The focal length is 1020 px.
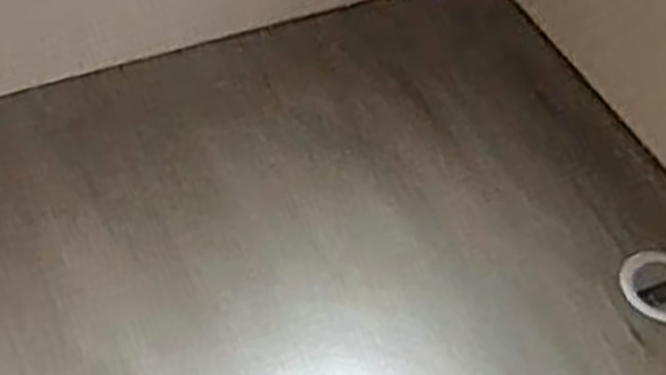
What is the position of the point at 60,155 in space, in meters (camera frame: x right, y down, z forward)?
(-0.200, -0.024, 0.736)

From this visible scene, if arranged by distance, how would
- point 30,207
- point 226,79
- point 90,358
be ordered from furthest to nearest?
1. point 226,79
2. point 30,207
3. point 90,358

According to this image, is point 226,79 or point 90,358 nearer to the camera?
point 90,358

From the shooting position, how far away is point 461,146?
0.78 metres

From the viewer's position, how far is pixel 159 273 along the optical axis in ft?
2.26

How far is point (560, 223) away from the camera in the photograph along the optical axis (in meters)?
0.74

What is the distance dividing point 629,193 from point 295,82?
26.3 centimetres

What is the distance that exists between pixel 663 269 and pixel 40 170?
17.44 inches

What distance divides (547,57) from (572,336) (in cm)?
27.0

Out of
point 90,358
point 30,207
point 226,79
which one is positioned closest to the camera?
point 90,358

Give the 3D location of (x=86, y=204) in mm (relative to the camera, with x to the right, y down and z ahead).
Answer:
(-176, 12, 714)

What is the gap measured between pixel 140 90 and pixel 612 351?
15.36 inches

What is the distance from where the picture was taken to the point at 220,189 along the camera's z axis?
0.74 metres

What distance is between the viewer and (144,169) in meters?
0.74

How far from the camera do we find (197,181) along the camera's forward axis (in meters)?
0.74

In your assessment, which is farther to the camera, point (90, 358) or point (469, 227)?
point (469, 227)

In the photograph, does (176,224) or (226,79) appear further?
(226,79)

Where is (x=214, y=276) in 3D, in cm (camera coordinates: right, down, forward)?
(-8.2, 6.1, 69.1)

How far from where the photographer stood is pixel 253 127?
0.78 meters

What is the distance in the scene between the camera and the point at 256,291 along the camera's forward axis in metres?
0.69

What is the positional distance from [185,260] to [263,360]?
96mm

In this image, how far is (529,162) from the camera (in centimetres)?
77.5

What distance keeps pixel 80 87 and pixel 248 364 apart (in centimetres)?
27.2
